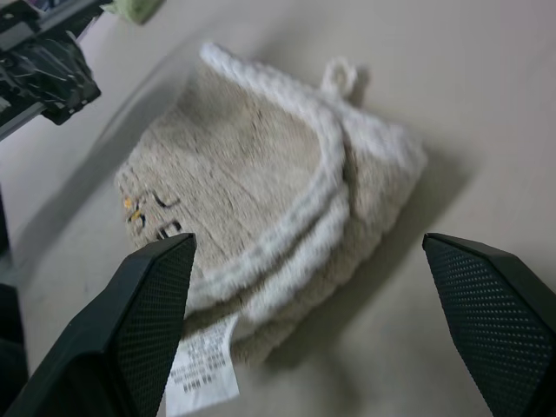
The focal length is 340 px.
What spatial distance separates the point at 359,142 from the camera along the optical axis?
0.434ft

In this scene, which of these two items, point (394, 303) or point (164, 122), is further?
point (164, 122)

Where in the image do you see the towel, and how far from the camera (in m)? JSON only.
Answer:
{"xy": [252, 191], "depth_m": 0.153}

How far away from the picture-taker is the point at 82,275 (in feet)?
0.755

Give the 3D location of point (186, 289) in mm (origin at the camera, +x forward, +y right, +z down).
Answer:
(93, -24, 22)

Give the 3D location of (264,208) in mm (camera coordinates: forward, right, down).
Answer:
(144, -4, 0)

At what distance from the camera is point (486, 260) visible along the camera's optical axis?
0.074 meters

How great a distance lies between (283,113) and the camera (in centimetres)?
16.6

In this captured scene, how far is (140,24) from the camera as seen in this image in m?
0.401

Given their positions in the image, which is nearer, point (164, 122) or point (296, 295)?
point (296, 295)

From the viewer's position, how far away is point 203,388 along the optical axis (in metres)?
0.123

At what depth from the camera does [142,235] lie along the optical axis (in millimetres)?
182

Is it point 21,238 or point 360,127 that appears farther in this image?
point 21,238

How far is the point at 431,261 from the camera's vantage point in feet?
0.318

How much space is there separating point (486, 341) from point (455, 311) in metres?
0.012

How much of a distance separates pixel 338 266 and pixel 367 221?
1.9cm

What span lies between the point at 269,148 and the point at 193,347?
9.2 cm

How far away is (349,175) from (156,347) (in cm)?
8.7
